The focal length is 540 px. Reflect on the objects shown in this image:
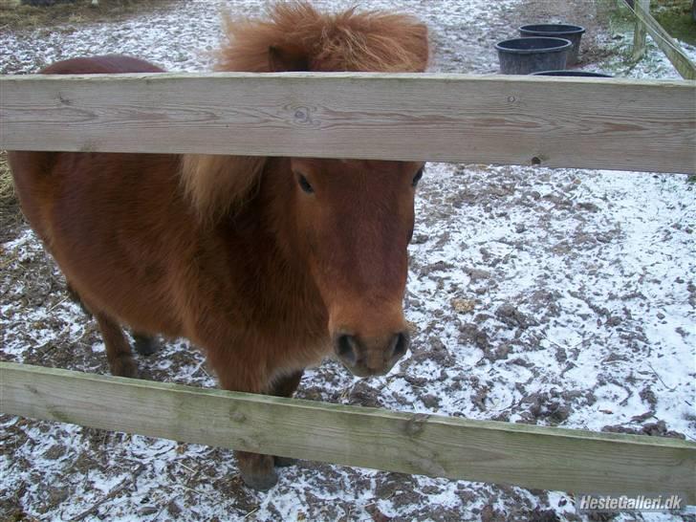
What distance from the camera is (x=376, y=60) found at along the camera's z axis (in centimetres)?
166

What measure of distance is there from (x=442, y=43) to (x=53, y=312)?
18.9ft

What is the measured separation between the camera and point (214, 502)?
8.35 ft

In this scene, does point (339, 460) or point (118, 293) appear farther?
point (118, 293)

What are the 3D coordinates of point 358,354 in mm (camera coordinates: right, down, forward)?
(32, 270, 1567)

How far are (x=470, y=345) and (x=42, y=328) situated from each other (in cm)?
279

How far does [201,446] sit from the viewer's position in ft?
9.23

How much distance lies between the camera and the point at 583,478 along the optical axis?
1540 mm

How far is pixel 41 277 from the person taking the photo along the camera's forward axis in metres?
4.05

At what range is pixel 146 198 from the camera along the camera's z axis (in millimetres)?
2357

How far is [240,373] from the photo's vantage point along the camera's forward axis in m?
2.29

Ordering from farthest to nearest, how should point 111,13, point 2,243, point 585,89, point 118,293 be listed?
point 111,13 → point 2,243 → point 118,293 → point 585,89

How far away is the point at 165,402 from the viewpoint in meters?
1.77

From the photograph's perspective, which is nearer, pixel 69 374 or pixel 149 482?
pixel 69 374

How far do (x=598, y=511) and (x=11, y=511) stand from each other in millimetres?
2608

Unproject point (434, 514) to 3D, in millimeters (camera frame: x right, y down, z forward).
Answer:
(381, 1118, 2387)

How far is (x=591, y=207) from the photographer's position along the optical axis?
171 inches

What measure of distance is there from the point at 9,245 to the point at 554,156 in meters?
4.48

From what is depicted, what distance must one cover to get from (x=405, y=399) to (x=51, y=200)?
2.11 metres

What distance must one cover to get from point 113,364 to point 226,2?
8.13 m

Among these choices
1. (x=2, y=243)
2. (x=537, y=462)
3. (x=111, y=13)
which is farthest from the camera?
(x=111, y=13)

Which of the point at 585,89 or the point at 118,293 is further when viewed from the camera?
the point at 118,293

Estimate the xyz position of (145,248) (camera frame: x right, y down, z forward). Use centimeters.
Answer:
(-89, -6, 238)
